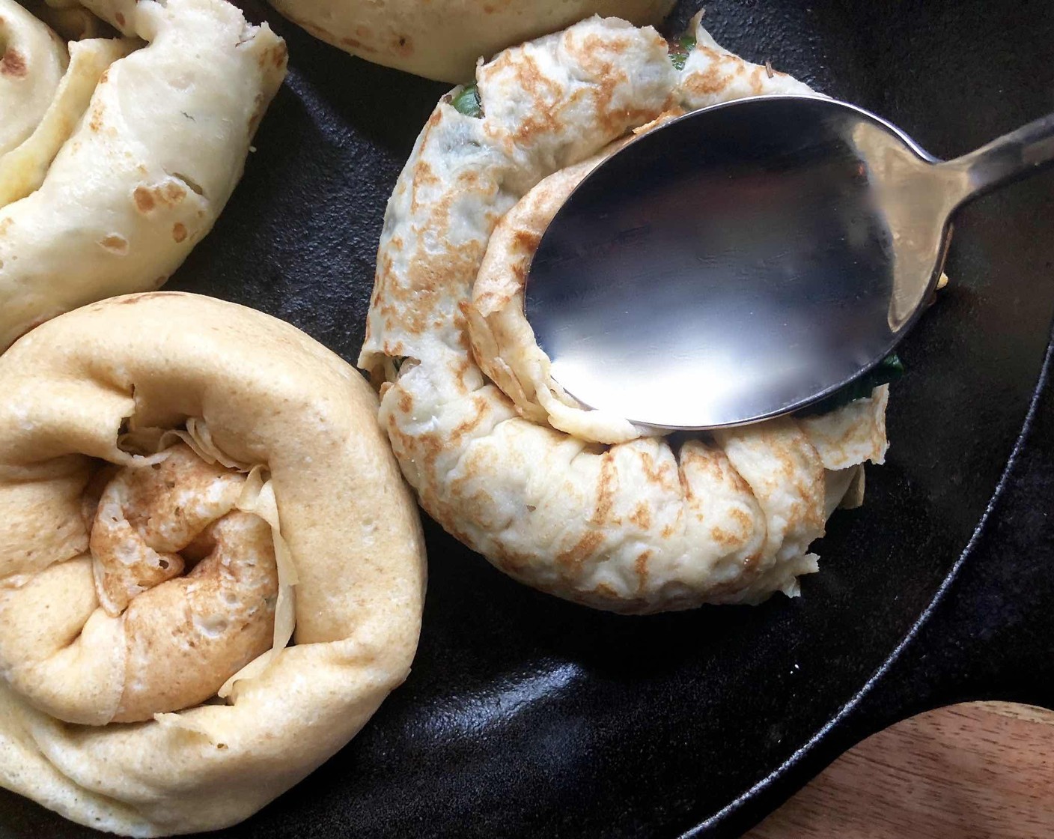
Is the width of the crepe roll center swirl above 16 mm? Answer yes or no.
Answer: yes
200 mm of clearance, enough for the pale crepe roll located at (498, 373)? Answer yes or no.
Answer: yes
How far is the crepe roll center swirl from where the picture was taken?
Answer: 188 mm
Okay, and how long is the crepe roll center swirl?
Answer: 44 mm
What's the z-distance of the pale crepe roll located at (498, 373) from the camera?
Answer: 188 mm
